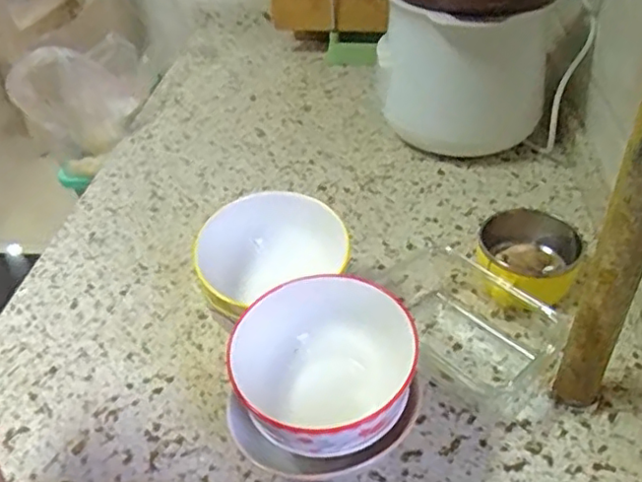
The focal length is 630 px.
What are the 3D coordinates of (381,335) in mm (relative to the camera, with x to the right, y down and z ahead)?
(45, 69, 464)

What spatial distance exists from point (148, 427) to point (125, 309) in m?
0.137

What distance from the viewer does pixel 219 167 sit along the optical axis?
78.9 cm

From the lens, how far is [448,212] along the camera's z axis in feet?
2.291

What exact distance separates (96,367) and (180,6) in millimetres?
694

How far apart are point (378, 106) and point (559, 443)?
20.81 inches

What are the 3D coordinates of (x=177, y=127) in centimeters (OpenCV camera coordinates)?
(-19.4, -15.5, 87.9)

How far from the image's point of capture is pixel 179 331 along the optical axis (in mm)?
585

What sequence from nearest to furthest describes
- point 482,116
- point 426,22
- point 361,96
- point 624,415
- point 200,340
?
point 624,415
point 200,340
point 426,22
point 482,116
point 361,96

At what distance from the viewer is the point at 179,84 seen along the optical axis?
971 mm

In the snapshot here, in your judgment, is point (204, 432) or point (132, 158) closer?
point (204, 432)

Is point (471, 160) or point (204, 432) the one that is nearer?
point (204, 432)

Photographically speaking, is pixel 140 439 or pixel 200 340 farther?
pixel 200 340

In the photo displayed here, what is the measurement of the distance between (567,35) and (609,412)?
20.69 inches

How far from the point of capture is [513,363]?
525mm

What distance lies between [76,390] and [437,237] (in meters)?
0.372

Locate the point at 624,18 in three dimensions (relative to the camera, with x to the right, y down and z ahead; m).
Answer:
(0.324, -0.238, 0.649)

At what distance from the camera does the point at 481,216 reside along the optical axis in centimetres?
68.5

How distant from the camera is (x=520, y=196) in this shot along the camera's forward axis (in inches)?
28.00

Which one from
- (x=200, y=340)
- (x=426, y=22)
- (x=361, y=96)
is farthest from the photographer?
(x=361, y=96)

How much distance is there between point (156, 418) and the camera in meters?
0.514

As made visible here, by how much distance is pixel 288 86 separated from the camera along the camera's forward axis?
969 mm

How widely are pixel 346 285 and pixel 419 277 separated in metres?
0.171
